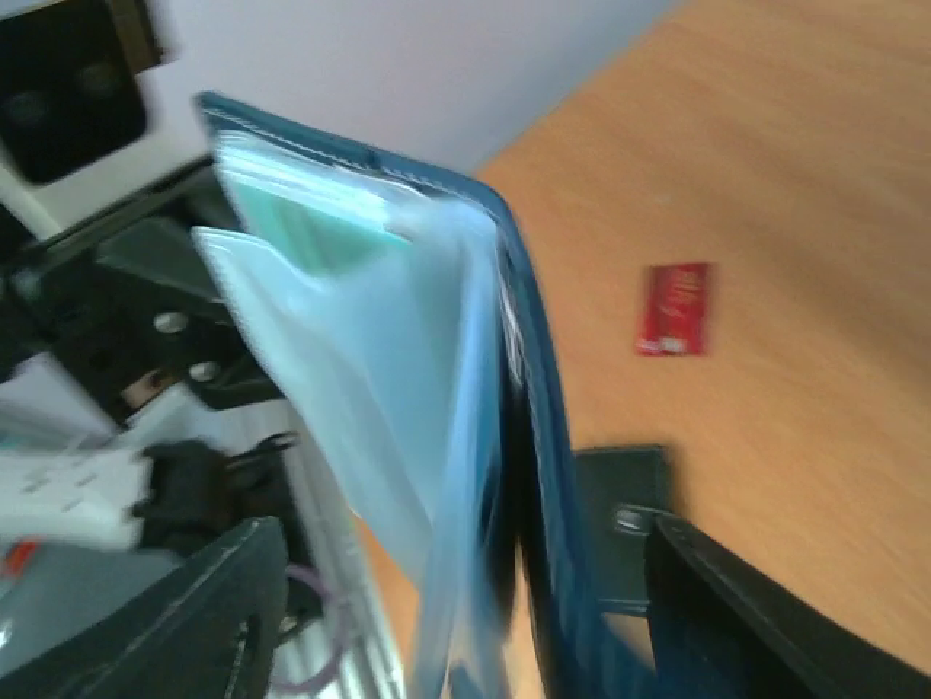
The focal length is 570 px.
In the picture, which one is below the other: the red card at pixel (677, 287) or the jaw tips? The jaw tips.
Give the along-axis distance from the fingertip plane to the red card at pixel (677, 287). About 0.367 m.
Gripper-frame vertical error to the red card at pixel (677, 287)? Down 0.087 m.
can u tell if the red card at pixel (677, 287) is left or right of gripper Right.
